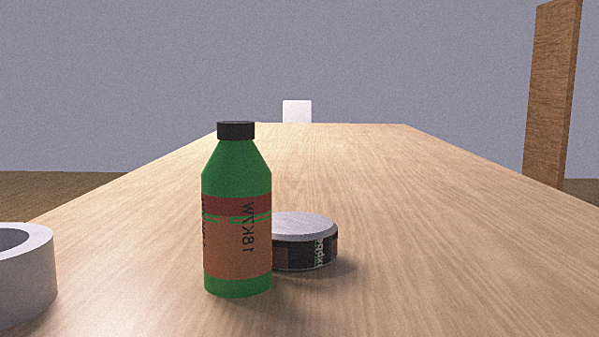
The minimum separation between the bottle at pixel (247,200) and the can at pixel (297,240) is 5mm.
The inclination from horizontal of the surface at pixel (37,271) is 90 degrees.
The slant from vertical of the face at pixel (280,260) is 0 degrees.
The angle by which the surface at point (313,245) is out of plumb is 0 degrees.
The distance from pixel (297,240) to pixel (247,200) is 74mm.
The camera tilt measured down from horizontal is 10 degrees.
